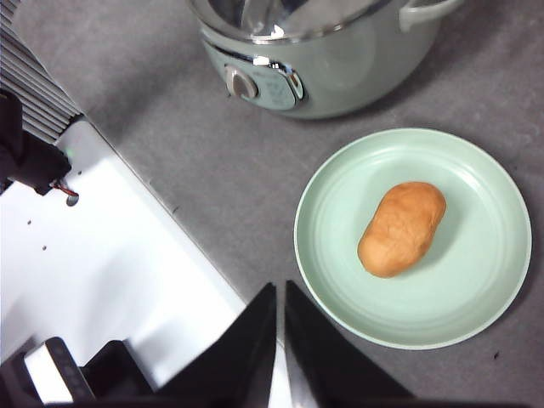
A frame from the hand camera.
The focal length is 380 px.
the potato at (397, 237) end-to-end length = 0.090 m
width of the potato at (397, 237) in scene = 0.050 m
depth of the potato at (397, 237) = 0.314 m
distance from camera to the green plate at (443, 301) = 0.334 m
